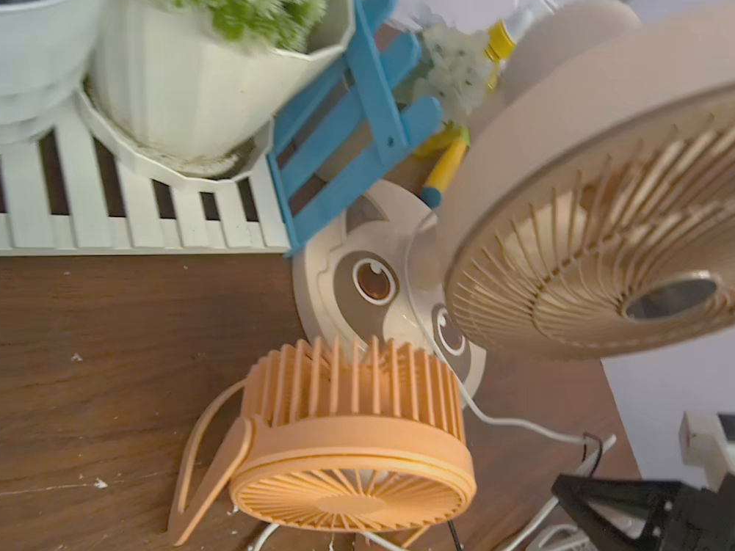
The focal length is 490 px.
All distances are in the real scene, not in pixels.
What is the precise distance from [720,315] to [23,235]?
390mm

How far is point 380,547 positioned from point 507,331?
0.168 meters

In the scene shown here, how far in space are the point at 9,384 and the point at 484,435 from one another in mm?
371

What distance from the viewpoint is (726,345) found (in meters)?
0.607

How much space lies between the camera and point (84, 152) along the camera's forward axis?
0.281 m

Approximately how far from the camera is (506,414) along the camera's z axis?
0.485m

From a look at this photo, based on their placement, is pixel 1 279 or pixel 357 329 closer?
pixel 1 279

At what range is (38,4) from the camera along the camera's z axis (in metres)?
0.171

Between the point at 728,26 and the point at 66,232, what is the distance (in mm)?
311

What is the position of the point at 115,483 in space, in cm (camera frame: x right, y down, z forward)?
(-13.5, 10.5, 25.6)

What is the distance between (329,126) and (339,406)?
0.178 meters

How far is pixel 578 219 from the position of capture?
0.741ft

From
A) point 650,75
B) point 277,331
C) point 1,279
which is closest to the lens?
point 650,75

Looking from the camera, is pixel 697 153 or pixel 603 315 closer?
pixel 697 153

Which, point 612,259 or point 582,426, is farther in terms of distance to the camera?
point 582,426

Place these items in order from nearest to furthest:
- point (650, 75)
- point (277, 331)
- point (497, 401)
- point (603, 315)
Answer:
point (650, 75), point (603, 315), point (277, 331), point (497, 401)

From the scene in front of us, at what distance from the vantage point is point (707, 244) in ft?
0.814

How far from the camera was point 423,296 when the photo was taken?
1.350 ft

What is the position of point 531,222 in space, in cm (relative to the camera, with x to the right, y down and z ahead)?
(7.4, -2.1, 22.6)

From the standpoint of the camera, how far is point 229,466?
8.79 inches

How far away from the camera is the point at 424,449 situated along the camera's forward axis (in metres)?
0.216

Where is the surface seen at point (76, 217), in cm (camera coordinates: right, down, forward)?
(-16.0, -2.9, 26.7)

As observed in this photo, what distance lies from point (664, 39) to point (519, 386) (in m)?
0.380
